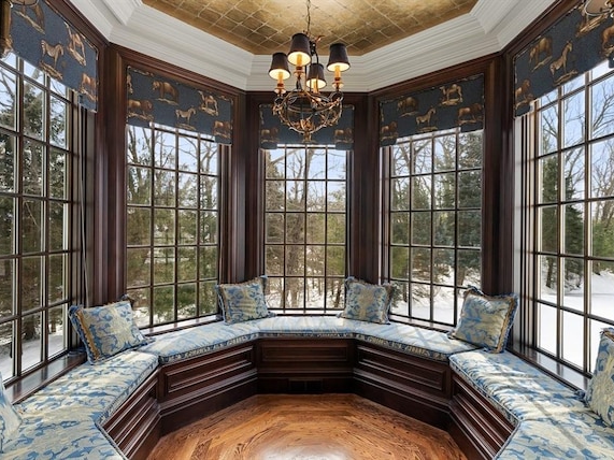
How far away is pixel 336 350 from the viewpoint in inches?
132

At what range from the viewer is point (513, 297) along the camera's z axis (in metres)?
2.77

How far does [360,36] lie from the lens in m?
3.26

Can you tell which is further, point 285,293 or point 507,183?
point 285,293

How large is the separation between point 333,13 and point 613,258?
2542mm

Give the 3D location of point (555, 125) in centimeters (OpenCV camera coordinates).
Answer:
(174, -73, 260)

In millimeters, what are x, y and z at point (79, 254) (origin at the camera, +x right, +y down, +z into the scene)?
(-1675, 178, 2777)

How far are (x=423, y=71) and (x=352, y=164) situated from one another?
3.53 ft

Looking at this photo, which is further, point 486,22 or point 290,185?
point 290,185

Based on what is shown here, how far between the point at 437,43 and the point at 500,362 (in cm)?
258

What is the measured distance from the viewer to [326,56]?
11.6 feet

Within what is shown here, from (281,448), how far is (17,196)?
2.28m

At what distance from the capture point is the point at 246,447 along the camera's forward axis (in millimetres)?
2535

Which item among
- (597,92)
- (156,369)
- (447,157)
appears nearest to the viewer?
(597,92)

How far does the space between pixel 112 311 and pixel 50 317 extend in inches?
14.6

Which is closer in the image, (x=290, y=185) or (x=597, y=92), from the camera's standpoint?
(x=597, y=92)

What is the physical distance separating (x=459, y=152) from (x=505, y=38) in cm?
92

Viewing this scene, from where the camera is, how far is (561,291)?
253cm

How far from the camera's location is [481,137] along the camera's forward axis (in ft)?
10.4

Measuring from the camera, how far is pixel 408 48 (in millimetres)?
3324

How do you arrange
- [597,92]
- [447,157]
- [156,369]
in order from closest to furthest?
[597,92] < [156,369] < [447,157]

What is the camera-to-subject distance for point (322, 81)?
2290 millimetres

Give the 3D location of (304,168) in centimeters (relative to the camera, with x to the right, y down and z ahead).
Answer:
(-2, -65, 393)
